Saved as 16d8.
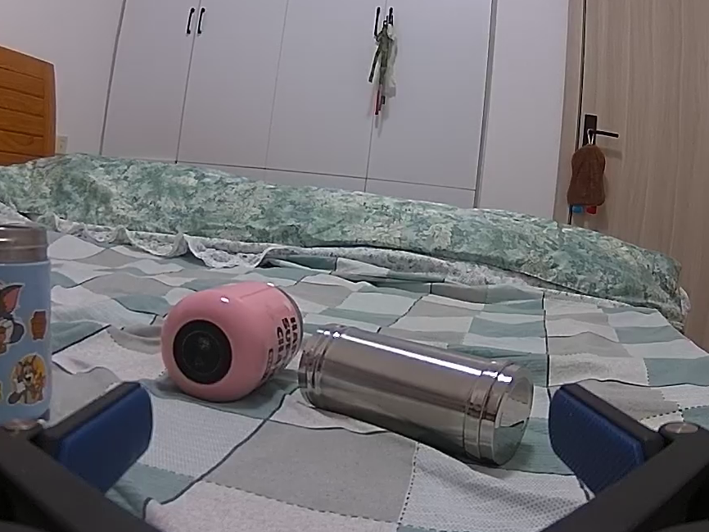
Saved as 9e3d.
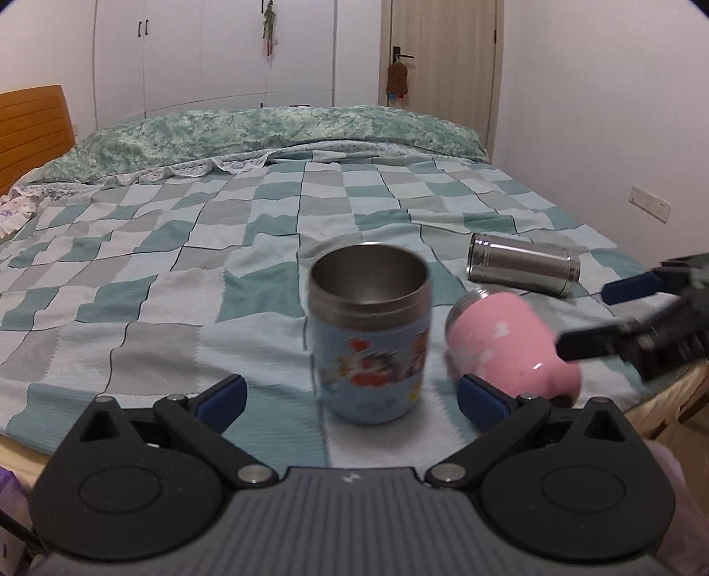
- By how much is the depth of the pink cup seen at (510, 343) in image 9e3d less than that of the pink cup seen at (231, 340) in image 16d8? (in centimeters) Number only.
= 19.5
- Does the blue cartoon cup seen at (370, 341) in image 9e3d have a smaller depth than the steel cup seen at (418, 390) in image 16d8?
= Yes
